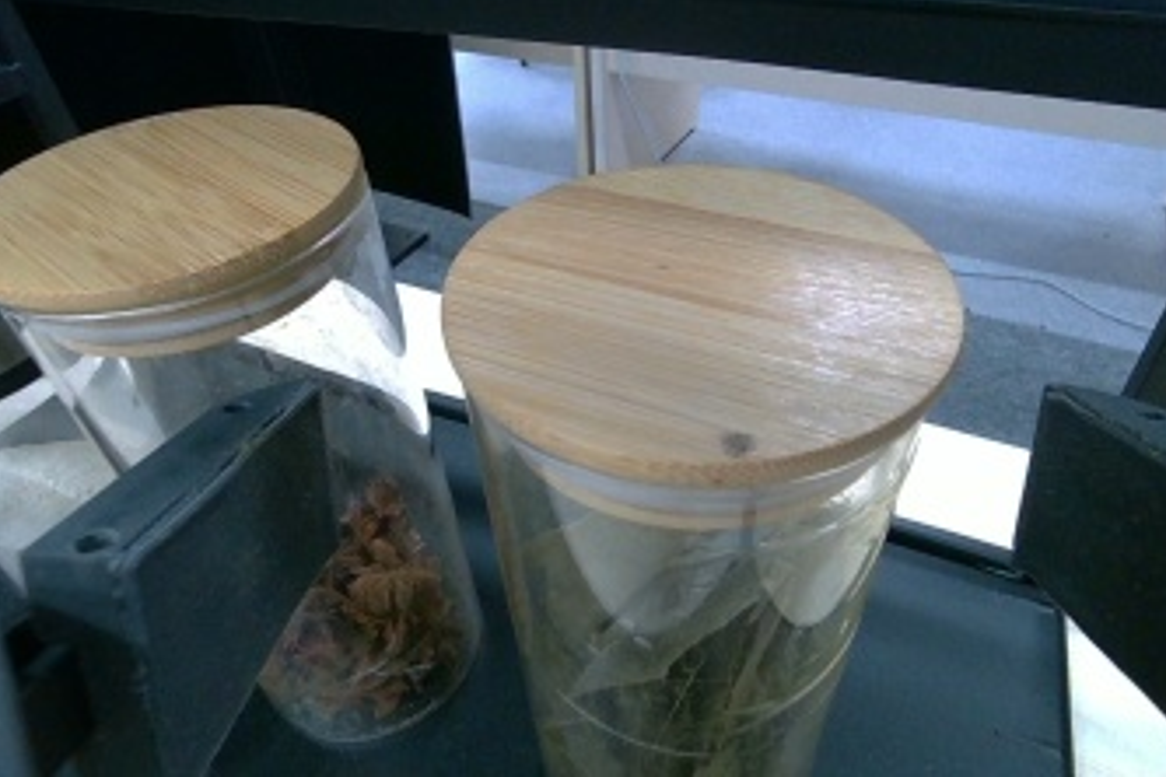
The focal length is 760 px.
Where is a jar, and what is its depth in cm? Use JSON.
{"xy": [173, 250], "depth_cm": 11.8}
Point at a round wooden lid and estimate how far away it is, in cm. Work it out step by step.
Pixel: (702, 316)
Endpoints: (446, 327), (961, 327)
Apparent size = 961 - 446 = 515 px
Real size ≈ 6.3 cm
Distance from the camera = focal length * real size / apparent size = 760 * 6.3 / 515 = 9.3 cm
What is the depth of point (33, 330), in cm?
11.9
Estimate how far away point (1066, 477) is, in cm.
8.6
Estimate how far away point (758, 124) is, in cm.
210.5
